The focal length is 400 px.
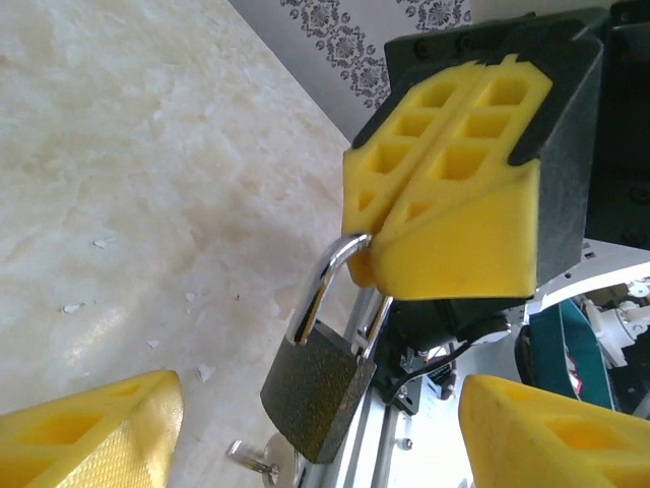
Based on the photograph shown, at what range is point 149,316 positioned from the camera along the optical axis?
0.274m

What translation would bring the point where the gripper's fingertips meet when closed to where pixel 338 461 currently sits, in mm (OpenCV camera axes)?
(16, 143, 236)

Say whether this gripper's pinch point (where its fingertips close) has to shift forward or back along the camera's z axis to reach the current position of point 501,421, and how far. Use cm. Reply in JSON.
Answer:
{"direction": "back", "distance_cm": 1.8}

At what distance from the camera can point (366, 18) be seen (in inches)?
23.37

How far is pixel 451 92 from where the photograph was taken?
0.110m

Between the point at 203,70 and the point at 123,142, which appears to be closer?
the point at 123,142

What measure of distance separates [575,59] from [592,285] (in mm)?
347

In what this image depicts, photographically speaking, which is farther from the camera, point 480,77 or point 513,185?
point 480,77

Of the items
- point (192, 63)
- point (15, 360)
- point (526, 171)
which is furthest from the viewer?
point (192, 63)

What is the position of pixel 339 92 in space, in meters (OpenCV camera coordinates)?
(0.036, -0.257, 0.660)

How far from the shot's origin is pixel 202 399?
273mm

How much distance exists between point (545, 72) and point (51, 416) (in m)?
0.127

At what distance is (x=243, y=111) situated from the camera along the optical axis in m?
0.473

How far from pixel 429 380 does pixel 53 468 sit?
0.476 meters

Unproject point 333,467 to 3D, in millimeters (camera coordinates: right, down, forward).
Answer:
(13, 179, 323)

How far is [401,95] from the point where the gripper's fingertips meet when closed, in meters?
0.086

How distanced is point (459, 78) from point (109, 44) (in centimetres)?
37.8

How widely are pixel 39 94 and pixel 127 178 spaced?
8.5 centimetres

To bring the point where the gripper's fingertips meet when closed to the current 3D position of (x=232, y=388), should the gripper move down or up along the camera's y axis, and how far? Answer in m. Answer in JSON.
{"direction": "down", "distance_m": 0.070}

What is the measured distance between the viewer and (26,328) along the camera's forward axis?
221 millimetres

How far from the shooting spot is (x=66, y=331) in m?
0.234

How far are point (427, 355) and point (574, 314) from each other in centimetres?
50.3

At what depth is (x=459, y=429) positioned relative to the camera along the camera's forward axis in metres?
0.480

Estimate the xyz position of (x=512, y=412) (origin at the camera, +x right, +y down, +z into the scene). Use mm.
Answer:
(36, 30, 72)

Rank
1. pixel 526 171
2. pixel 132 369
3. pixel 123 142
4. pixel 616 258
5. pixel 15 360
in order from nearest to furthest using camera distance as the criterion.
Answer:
pixel 526 171
pixel 15 360
pixel 132 369
pixel 123 142
pixel 616 258

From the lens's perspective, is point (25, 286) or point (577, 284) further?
point (577, 284)

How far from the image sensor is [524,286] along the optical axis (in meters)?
0.091
